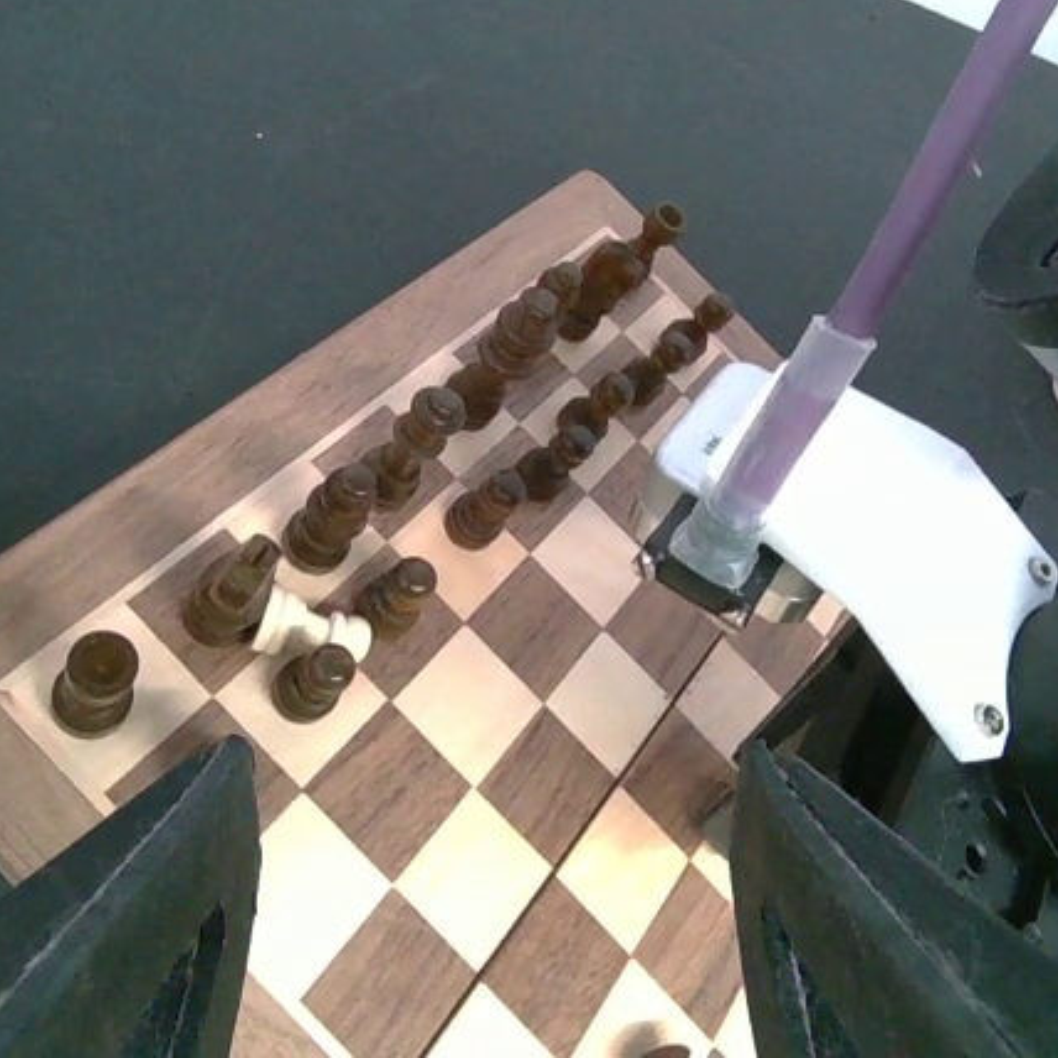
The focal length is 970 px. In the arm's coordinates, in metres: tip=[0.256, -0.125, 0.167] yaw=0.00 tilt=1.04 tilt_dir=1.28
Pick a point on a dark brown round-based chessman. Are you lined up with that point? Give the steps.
Dark brown round-based chessman: at (310, 685)
Going straight down, the gripper lands at: (190, 929)
Gap right in the picture: about 0.010 m
Gap up in the picture: about 0.047 m
Picture right, in the arm's axes = (cos(yaw), sin(yaw)) = (cos(0.00), sin(0.00)) = (1.000, 0.000)
Picture up, in the arm's axes = (-sin(yaw), cos(yaw)) = (0.000, 1.000)
Move = gap right * picture right + gap up * picture up = 0.010 * (1.000, 0.000) + 0.047 * (0.000, 1.000) = (0.010, 0.047) m
Target = tip + move = (0.256, -0.125) + (0.010, 0.047) = (0.266, -0.078) m
Length of the move = sqrt(0.010^2 + 0.047^2) = 0.048 m
Lined up (within 0.02 m)? 0.048 >= 0.02, so no
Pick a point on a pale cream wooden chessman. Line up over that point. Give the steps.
Pale cream wooden chessman: at (287, 626)
Going straight down, the gripper lands at: (190, 929)
Gap right in the picture: about 0.005 m
Gap up in the picture: about 0.062 m
Picture right, in the arm's axes = (cos(yaw), sin(yaw)) = (cos(0.00), sin(0.00)) = (1.000, 0.000)
Picture up, in the arm's axes = (-sin(yaw), cos(yaw)) = (0.000, 1.000)
Move = gap right * picture right + gap up * picture up = 0.005 * (1.000, 0.000) + 0.062 * (0.000, 1.000) = (0.005, 0.062) m
Target = tip + move = (0.256, -0.125) + (0.005, 0.062) = (0.261, -0.063) m
Length of the move = sqrt(0.005^2 + 0.062^2) = 0.062 m
Lined up before the move (within 0.02 m)? 0.062 >= 0.02, so no
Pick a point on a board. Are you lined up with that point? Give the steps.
Board: at (493, 878)
Going straight down, the gripper lands at: (190, 929)
Gap right in the picture: about 0.064 m
Gap up in the picture: about 0.013 m
Picture right, in the arm's axes = (cos(yaw), sin(yaw)) = (cos(0.00), sin(0.00)) = (1.000, 0.000)
Picture up, in the arm's axes = (-sin(yaw), cos(yaw)) = (0.000, 1.000)
Move = gap right * picture right + gap up * picture up = 0.064 * (1.000, 0.000) + 0.013 * (0.000, 1.000) = (0.064, 0.013) m
Target = tip + move = (0.256, -0.125) + (0.064, 0.013) = (0.320, -0.112) m
Length of the move = sqrt(0.064^2 + 0.013^2) = 0.065 m
Lined up (within 0.02 m)? 0.065 >= 0.02, so no
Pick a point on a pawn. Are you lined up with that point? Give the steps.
Pawn: at (475, 520)
Going straight down, the gripper lands at: (190, 929)
Gap right in the picture: about 0.052 m
Gap up in the picture: about 0.100 m
Picture right, in the arm's axes = (cos(yaw), sin(yaw)) = (cos(0.00), sin(0.00)) = (1.000, 0.000)
Picture up, in the arm's axes = (-sin(yaw), cos(yaw)) = (0.000, 1.000)
Move = gap right * picture right + gap up * picture up = 0.052 * (1.000, 0.000) + 0.100 * (0.000, 1.000) = (0.052, 0.100) m
Target = tip + move = (0.256, -0.125) + (0.052, 0.100) = (0.308, -0.025) m
Length of the move = sqrt(0.052^2 + 0.100^2) = 0.113 m
Lined up (within 0.02 m)? 0.113 >= 0.02, so no
